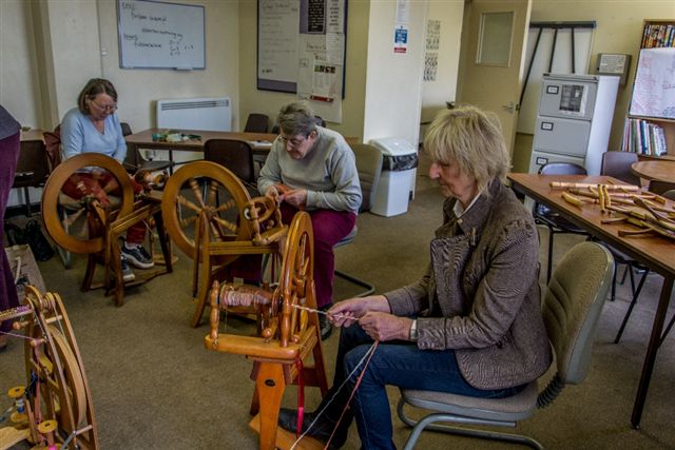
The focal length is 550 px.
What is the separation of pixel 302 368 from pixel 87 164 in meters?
1.55

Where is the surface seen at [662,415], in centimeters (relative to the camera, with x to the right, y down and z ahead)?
(126, 74, 213)

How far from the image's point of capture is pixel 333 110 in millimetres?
4727

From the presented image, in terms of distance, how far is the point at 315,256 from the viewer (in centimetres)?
253

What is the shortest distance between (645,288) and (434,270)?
2.40m

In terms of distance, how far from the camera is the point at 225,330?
8.64 ft

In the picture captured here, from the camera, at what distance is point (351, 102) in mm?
4574

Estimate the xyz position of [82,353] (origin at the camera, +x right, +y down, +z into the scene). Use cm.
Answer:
(-111, 56, 241)

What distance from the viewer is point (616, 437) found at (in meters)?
2.00

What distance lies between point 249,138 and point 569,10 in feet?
10.7

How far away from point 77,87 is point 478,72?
147 inches

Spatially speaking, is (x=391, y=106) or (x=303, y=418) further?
(x=391, y=106)

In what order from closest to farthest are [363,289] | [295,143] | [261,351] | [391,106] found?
[261,351] < [295,143] < [363,289] < [391,106]

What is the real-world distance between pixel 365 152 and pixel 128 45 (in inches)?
96.3

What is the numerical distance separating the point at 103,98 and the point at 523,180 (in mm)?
2378

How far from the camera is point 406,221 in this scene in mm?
4492

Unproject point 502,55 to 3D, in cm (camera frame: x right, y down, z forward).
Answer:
(165, -170, 551)

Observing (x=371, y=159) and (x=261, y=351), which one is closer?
(x=261, y=351)

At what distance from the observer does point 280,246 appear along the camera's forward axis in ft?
7.29

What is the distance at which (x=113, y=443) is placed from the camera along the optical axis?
74.3 inches

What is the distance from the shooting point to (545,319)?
1.60 metres

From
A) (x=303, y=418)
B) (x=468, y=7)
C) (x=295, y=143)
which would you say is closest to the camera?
(x=303, y=418)

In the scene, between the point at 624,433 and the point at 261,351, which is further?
the point at 624,433
